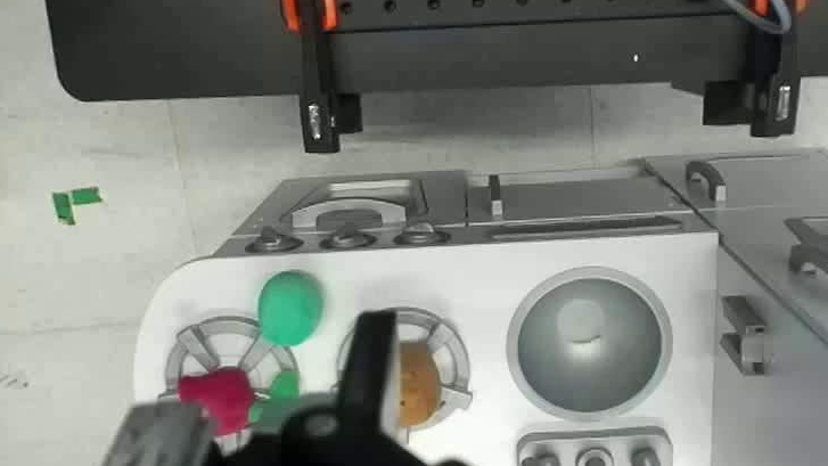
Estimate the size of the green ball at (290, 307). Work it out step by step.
Physical size ≈ 6.9 cm
Edges: (290, 271), (290, 345)
Apparent size = 345 - 271 = 74 px
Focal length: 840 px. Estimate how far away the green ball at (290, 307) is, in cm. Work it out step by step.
Depth = focal length * physical size / apparent size = 840 * 6.9 / 74 = 78.3 cm
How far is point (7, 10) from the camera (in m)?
1.19
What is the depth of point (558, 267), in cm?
80.7
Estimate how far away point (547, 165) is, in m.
1.24
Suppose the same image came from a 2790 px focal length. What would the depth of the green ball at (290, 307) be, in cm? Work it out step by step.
Depth = focal length * physical size / apparent size = 2790 * 6.9 / 74 = 260.1 cm
